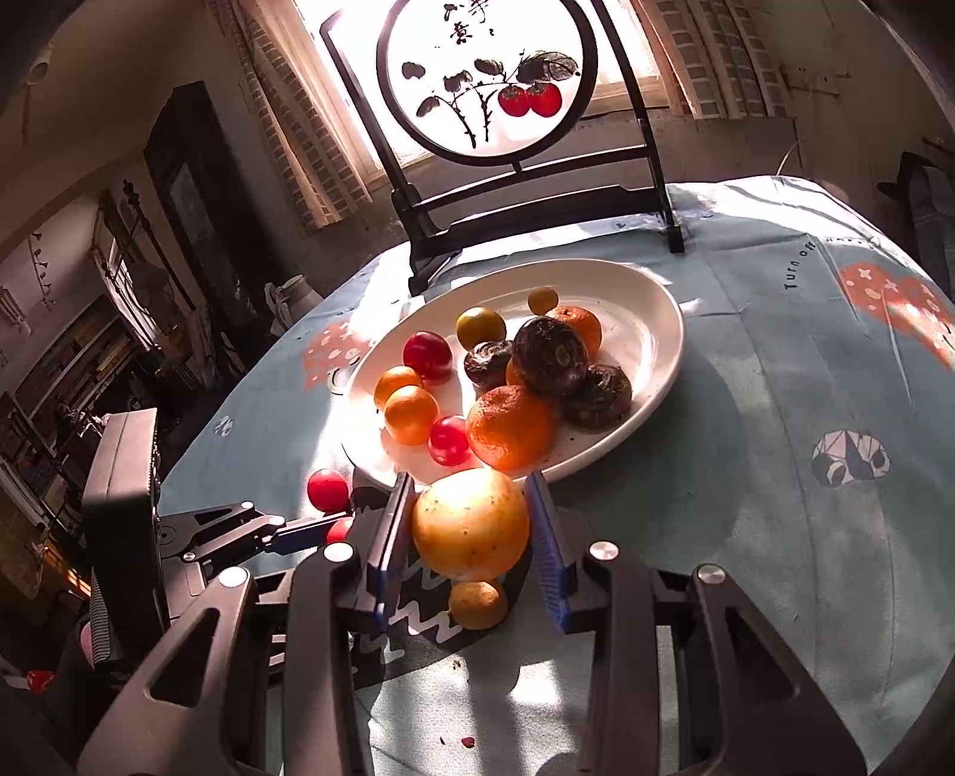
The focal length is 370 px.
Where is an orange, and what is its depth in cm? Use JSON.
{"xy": [512, 427], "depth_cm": 18.0}
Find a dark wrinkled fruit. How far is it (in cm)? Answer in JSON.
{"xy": [548, 357], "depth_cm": 18.6}
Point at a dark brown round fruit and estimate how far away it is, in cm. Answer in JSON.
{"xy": [485, 365], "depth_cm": 24.7}
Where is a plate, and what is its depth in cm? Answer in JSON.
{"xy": [638, 313], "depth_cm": 25.1}
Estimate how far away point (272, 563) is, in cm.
21.6
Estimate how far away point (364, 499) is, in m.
0.231
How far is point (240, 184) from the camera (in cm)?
121.2
